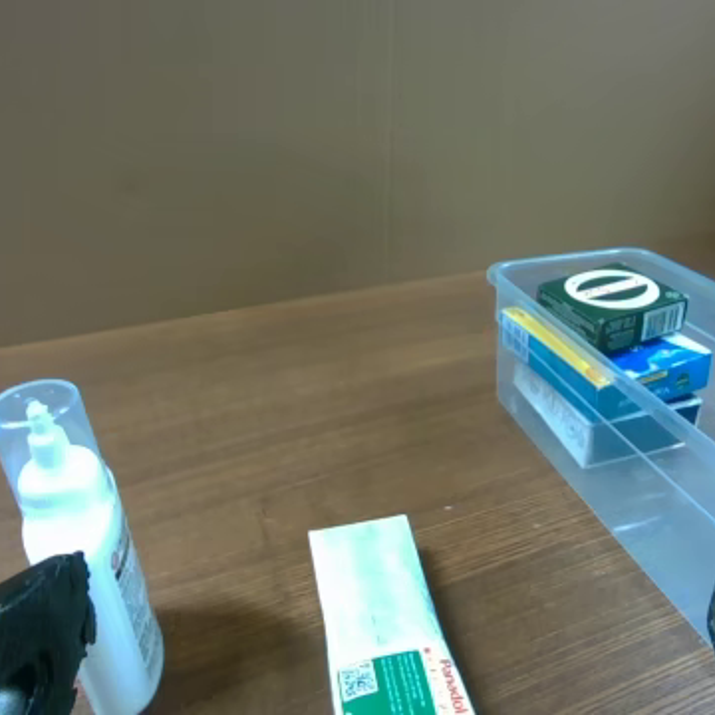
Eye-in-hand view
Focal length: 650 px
lateral gap to the green box at 612,304:
Right: 120 mm.
lateral gap to the blue box at 666,364:
Right: 150 mm.
lateral gap to the bottle:
Left: 120 mm.
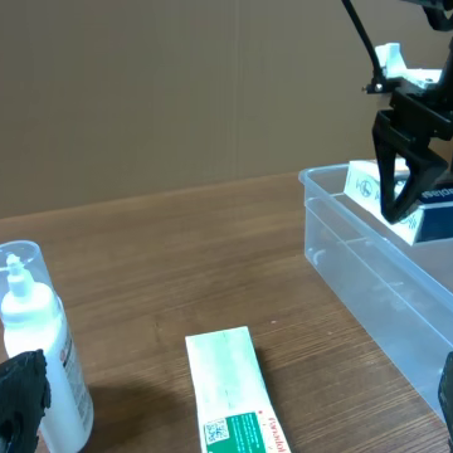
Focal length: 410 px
lateral gap to the bottle:
Left: 120 mm.
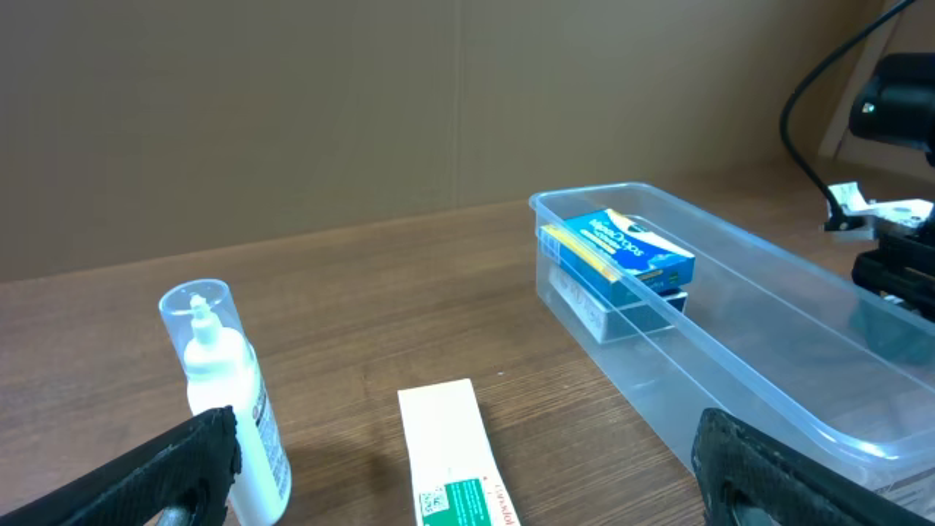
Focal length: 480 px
lateral gap to the bottle:
Left: 120 mm.
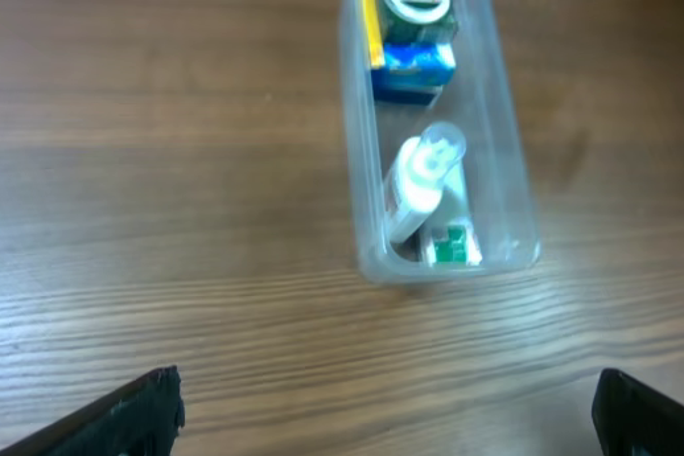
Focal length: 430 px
lateral gap to the bottle at 432,152:
Right: 28 mm.
